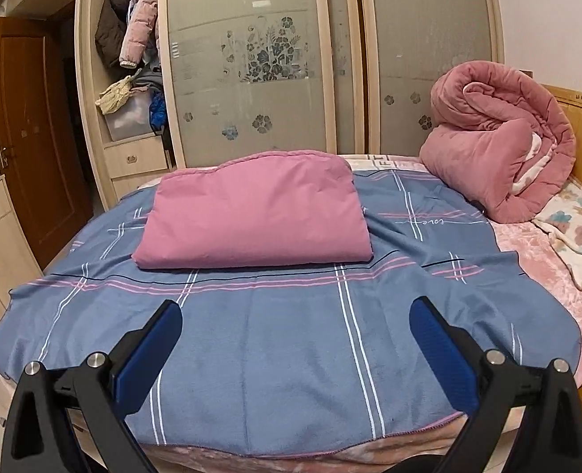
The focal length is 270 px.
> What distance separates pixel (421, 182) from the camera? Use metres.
0.905 m
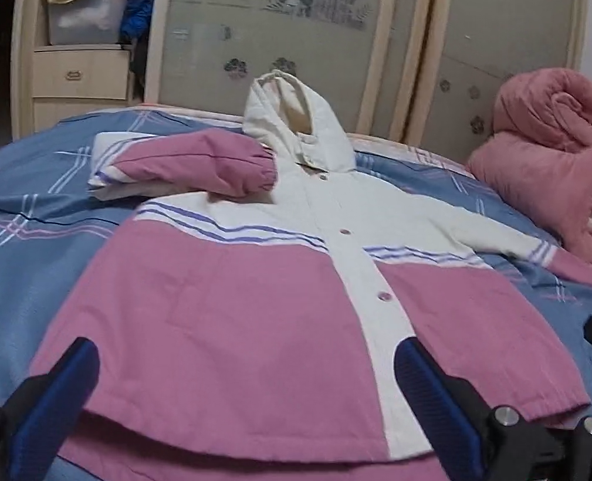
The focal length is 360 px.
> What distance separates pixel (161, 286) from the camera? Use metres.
0.298 m
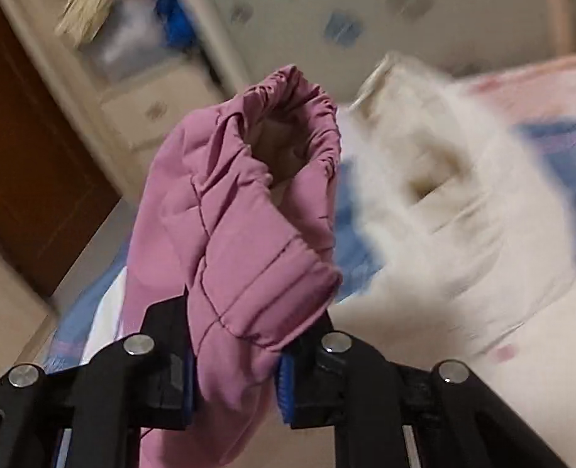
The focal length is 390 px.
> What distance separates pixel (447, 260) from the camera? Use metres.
0.358 m
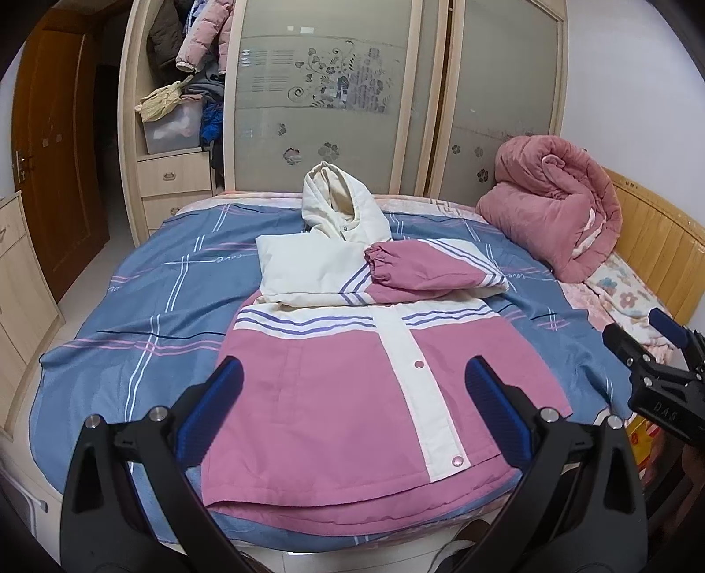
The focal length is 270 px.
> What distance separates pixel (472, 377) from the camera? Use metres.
0.105 m
